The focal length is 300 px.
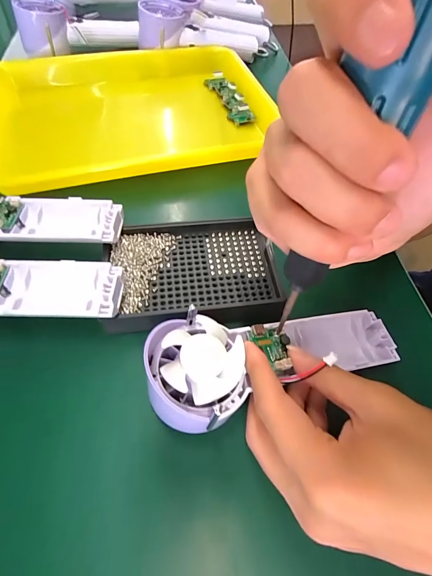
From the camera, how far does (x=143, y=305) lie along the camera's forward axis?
230 millimetres

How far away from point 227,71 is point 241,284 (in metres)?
0.358

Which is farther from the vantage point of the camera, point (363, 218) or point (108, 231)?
point (108, 231)

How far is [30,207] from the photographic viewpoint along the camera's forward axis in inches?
10.13

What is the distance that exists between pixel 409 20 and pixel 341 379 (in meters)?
0.149

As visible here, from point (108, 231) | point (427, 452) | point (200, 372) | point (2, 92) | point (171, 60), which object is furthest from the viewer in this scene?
point (171, 60)

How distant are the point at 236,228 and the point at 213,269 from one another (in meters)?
0.050

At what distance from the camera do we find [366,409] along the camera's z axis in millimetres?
147

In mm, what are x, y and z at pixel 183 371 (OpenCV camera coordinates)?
(-18, 46, 167)

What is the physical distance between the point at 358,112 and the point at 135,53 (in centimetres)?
45.5

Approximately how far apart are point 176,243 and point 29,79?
33.7cm

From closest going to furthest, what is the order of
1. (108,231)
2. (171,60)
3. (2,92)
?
(108,231), (2,92), (171,60)

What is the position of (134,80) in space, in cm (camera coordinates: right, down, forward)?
(-11.5, -29.2, 43.9)

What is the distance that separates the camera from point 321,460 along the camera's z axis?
4.86 inches

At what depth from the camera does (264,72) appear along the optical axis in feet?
1.698

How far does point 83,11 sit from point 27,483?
0.765 metres

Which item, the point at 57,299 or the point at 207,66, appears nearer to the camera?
the point at 57,299

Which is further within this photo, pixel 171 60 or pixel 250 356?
pixel 171 60

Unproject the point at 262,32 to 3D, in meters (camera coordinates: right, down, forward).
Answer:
(0.074, -0.411, 0.499)

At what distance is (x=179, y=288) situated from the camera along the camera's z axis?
0.788ft

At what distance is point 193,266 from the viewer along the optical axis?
0.253 metres

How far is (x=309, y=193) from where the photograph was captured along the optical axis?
11.2cm

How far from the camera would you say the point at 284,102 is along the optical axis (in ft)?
0.331
